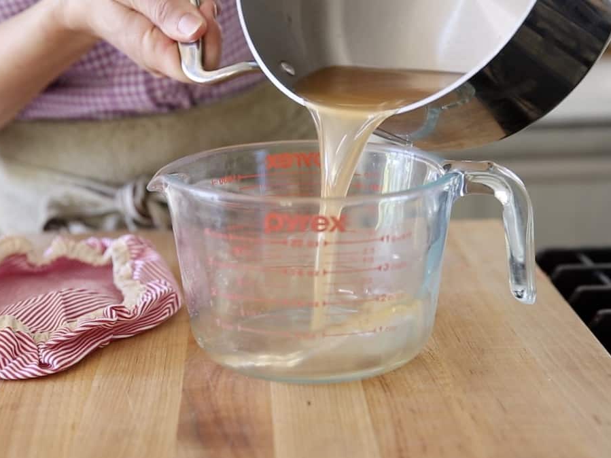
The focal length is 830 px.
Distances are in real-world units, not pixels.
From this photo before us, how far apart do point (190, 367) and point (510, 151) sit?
1.12 metres

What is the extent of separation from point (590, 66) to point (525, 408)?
254mm

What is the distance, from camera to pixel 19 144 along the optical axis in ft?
3.55

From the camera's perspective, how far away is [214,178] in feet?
2.37

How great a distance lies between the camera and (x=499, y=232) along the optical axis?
95 centimetres

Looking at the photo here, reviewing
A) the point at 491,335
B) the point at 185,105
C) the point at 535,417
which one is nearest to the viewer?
the point at 535,417

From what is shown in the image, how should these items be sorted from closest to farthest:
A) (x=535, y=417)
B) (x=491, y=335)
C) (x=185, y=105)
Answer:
(x=535, y=417), (x=491, y=335), (x=185, y=105)

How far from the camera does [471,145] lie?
26.6 inches

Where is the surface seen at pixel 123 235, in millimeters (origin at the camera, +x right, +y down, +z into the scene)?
(-204, 7, 920)

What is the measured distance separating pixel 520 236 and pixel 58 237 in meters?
0.46

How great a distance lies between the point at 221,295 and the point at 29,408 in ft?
0.54

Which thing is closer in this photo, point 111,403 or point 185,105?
point 111,403

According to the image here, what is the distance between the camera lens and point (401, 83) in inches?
27.5

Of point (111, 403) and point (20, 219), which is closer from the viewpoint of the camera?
point (111, 403)

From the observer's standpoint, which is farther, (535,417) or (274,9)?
(274,9)

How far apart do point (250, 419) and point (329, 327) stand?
92mm

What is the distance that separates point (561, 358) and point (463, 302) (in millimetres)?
123

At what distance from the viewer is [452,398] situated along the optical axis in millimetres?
612

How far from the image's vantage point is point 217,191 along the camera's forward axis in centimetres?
59

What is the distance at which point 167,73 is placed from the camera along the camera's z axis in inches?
28.1

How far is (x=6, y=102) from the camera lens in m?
0.96

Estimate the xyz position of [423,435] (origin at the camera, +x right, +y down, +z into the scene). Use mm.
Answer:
(80, 140, 567)

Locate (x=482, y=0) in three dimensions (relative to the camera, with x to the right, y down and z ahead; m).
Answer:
(0.14, -0.18, 0.67)
